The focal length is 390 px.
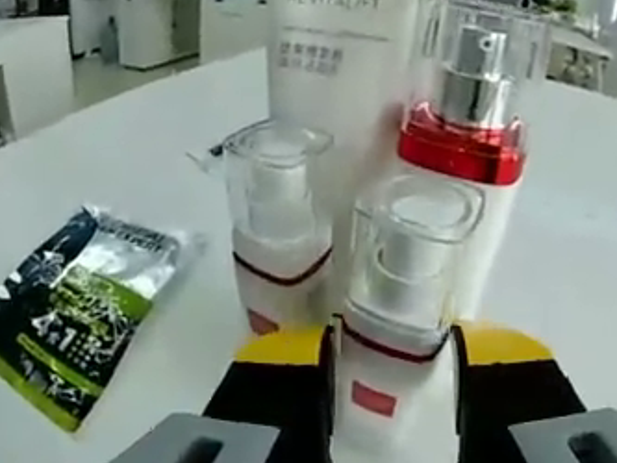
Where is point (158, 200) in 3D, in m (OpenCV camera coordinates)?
(-0.121, -0.020, 0.299)

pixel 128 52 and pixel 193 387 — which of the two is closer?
pixel 193 387

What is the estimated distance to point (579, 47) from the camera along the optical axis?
1.583 meters

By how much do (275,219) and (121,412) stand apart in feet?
0.429

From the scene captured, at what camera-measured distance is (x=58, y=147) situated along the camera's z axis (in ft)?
1.217

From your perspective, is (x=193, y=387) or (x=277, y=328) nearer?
(x=277, y=328)

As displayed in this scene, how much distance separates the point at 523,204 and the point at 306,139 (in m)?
0.251

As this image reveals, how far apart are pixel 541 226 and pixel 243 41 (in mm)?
2659

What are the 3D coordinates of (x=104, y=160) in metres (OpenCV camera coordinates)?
(-0.207, -0.059, 0.351)

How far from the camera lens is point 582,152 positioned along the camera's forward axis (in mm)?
377

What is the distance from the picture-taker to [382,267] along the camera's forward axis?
9.3 cm

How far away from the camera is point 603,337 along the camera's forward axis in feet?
0.583

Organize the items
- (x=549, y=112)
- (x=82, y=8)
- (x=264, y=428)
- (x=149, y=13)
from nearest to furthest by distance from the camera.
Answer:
(x=264, y=428) < (x=549, y=112) < (x=149, y=13) < (x=82, y=8)

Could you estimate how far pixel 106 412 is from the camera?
0.515 feet

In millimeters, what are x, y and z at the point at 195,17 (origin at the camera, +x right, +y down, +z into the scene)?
(-1179, -1950, 3246)

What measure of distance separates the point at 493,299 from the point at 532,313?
1.02 inches

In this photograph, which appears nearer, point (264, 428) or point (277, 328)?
point (264, 428)

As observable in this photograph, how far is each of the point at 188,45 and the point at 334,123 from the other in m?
3.880

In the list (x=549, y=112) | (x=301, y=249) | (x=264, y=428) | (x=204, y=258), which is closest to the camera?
(x=264, y=428)

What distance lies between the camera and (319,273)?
127 millimetres

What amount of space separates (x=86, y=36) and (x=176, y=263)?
4.595 metres

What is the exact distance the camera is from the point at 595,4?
11.853 ft

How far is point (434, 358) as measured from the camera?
0.099m
